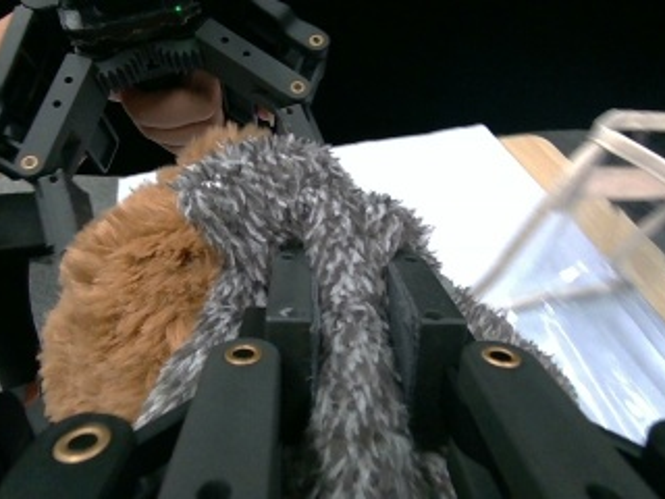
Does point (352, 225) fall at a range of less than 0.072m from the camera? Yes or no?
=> No
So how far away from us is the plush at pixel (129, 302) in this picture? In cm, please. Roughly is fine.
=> 14cm
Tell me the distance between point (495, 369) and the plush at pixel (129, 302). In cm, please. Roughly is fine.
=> 11cm
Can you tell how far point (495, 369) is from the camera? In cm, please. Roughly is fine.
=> 7cm
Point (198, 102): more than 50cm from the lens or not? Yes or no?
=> No
